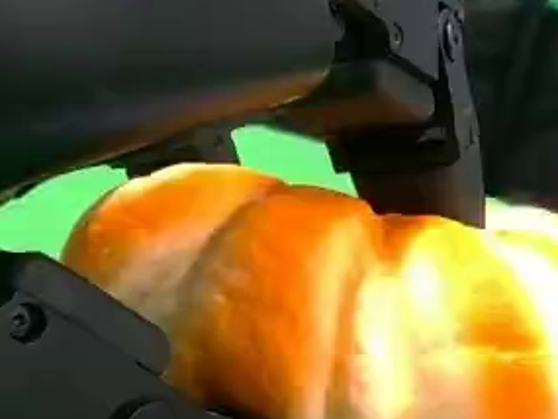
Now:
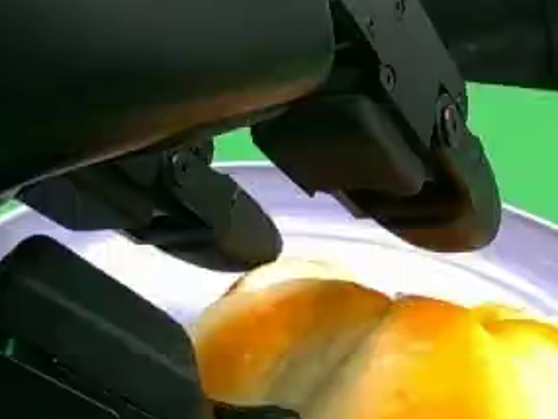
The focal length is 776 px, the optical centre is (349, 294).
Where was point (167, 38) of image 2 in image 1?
on the gripper
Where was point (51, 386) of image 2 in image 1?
on the gripper
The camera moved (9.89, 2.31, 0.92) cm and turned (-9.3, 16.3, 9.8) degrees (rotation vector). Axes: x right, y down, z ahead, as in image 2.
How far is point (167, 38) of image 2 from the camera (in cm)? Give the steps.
In image 1: it moves with the camera, so can't triangulate
Depth by eye ≈ 6.9 cm
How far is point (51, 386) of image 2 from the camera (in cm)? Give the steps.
In image 1: it moves with the camera, so can't triangulate
Depth by eye ≈ 8.1 cm
